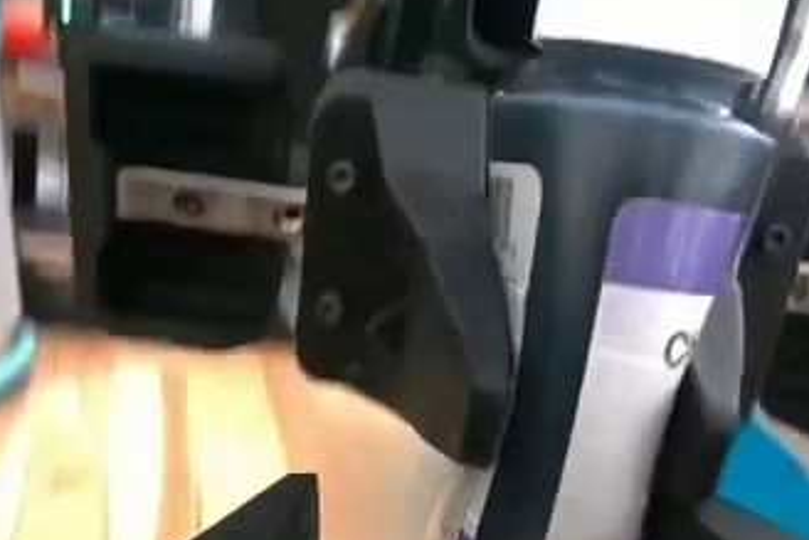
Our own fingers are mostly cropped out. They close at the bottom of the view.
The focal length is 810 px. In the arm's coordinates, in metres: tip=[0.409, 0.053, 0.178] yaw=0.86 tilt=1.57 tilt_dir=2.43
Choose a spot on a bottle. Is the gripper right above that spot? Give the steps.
Bottle: pixel (630, 151)
Going straight down, the gripper lands at: (497, 515)
Error right in the image ≈ 0.005 m
Error up in the image ≈ -0.005 m, after correcting for the viewing angle (in raw pixels, the point is above the landing spot)
Image right, in the arm's axes = (cos(yaw), sin(yaw)) = (cos(0.86), sin(0.86)) = (0.652, 0.758)
Image up, in the arm's axes = (-sin(yaw), cos(yaw)) = (-0.758, 0.652)
Move = error right * image right + error up * image up = 0.005 * (0.652, 0.758) + (-0.005) * (-0.758, 0.652) = (0.007, 0.001) m
Target = tip + move = (0.409, 0.053) + (0.007, 0.001) = (0.416, 0.054) m
Length of the move = sqrt(0.007^2 + 0.001^2) = 0.007 m
Lined up (within 0.02 m)? 0.007 < 0.02, so yes
